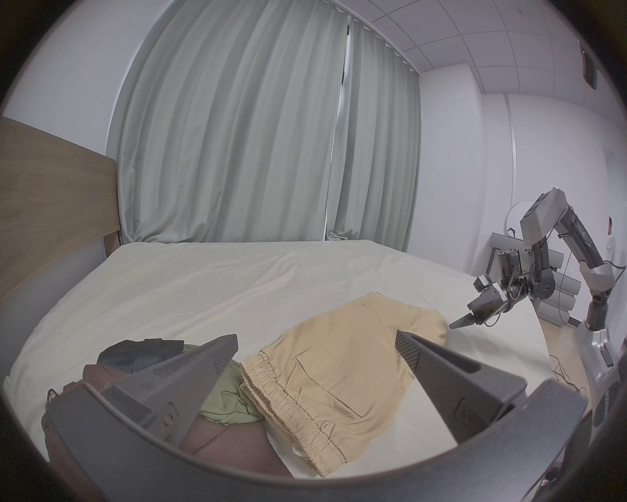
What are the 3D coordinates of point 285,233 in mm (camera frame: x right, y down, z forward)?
(-207, -129, 1243)

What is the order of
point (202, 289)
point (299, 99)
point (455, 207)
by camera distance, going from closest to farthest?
1. point (202, 289)
2. point (299, 99)
3. point (455, 207)

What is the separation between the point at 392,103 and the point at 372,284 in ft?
6.570

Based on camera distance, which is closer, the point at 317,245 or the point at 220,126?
the point at 220,126

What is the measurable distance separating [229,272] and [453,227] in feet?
7.574

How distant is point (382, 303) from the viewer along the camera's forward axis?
1.568 feet

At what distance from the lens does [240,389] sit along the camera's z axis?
0.171 metres

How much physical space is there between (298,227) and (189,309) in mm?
1023

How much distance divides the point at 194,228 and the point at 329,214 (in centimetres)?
101.1

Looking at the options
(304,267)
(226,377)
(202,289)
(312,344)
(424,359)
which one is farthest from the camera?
(304,267)

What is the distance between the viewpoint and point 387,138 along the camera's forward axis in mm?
1491

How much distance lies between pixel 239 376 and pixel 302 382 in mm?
87

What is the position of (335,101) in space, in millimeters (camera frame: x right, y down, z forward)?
(180, -1208, 1086)

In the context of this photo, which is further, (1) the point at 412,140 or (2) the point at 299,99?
(1) the point at 412,140

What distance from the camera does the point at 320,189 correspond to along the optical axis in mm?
1267

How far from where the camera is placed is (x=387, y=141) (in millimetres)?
1498

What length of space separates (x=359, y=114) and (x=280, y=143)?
80.4 cm

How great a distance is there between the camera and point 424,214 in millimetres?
1884

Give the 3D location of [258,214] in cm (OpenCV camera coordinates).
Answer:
(-36.5, -24.4, 108.7)

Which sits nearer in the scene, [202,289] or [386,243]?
[202,289]

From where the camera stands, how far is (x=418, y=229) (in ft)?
6.420

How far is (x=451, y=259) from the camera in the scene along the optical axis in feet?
5.655

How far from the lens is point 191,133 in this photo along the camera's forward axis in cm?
70.8
